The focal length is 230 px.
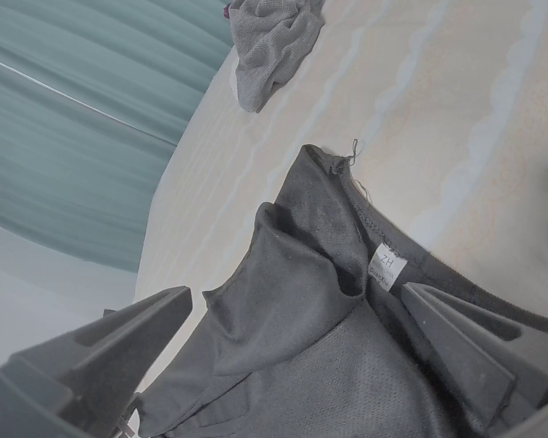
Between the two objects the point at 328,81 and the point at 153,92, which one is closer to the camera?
the point at 328,81

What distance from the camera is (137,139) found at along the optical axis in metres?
1.444

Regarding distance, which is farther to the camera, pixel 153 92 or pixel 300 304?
pixel 153 92

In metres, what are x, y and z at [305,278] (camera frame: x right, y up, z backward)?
(0.020, -0.039, -0.149)

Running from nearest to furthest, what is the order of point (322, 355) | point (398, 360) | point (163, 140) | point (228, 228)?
point (398, 360) < point (322, 355) < point (228, 228) < point (163, 140)

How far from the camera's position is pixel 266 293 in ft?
0.583

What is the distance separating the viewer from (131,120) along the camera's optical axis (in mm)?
1342

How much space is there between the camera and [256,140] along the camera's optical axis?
303 mm

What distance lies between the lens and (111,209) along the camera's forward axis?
1770mm

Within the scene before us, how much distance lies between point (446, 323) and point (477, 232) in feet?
0.168

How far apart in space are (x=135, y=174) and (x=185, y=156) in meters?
1.097

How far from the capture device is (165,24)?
0.998 meters

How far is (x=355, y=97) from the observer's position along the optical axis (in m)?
0.168

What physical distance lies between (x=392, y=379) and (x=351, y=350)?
0.087ft

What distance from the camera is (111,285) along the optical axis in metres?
2.122

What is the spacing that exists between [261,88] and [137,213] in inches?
77.61

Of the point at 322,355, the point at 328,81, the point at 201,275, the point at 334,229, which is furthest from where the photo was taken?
the point at 201,275

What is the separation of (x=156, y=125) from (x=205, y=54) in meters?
0.587

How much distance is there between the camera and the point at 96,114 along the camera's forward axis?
123.6 cm

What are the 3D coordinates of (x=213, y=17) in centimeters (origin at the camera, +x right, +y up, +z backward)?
(-39.5, 118.9, -104.5)

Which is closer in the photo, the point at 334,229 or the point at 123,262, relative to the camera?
the point at 334,229

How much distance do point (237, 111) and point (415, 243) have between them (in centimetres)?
41.9

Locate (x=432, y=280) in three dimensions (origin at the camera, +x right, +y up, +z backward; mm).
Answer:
(75, -32, -97)
